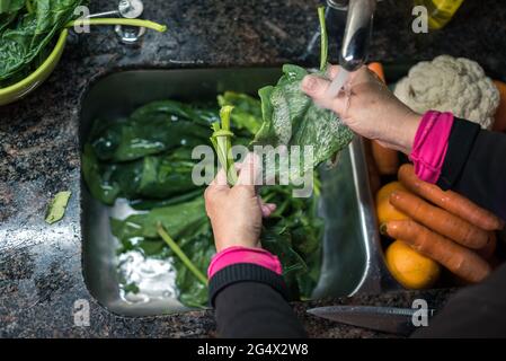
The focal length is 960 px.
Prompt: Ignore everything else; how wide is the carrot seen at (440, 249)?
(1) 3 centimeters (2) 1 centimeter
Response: (1)

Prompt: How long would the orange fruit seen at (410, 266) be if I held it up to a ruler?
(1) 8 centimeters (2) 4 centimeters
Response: (1)

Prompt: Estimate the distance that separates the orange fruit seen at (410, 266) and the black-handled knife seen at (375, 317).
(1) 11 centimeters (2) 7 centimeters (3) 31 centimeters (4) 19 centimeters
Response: (1)

